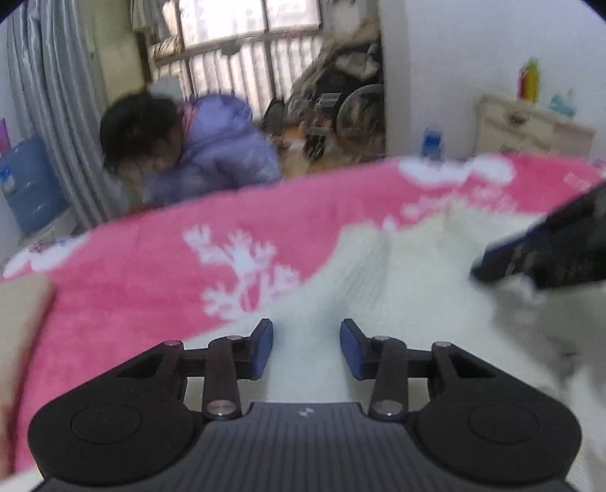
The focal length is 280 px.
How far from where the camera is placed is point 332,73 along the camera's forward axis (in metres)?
1.44

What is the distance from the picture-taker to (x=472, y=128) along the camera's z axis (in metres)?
1.22

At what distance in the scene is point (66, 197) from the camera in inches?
36.70

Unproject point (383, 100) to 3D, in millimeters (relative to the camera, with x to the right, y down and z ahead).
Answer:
(469, -954, 1460)

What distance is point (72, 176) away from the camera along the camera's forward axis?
91.6 cm

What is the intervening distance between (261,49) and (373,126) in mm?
1658

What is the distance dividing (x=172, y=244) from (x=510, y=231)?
34.6cm

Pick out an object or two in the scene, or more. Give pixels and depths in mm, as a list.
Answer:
- pink blanket (151,273): 249 mm
- white garment (378,287): 190 mm
- purple jacket (224,148): 667 mm

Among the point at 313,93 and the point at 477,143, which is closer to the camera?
the point at 477,143

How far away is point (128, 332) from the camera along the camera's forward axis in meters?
0.19

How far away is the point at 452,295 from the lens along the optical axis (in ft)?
0.59

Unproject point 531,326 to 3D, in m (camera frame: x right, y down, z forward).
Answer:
(0.153, 0.045, 0.143)

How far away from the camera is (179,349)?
9.1cm

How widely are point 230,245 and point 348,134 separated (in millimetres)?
1670

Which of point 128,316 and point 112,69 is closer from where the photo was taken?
point 128,316

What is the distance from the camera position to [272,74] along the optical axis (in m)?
2.43

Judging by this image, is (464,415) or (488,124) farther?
(488,124)

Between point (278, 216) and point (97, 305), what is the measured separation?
0.702 ft
